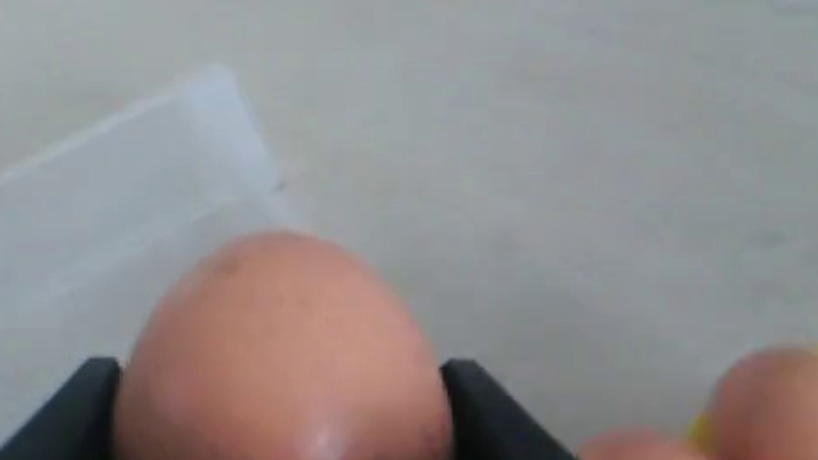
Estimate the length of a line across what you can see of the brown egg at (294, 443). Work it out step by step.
True span ≈ 3.8 cm
Edges: (113, 443), (449, 443)
Span in pixels = 449 - 113 = 336 px
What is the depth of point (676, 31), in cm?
44.4
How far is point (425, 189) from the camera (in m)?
0.404
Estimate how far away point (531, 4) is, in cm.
50.2
